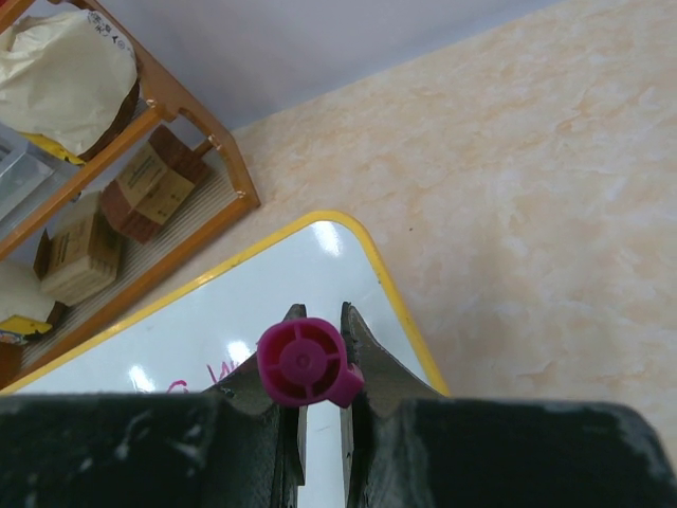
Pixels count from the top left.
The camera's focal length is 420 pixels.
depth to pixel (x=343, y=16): 19.8 in
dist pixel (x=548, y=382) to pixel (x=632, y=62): 11.8 in
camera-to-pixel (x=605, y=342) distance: 11.2 in
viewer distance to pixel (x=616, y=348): 11.0 in
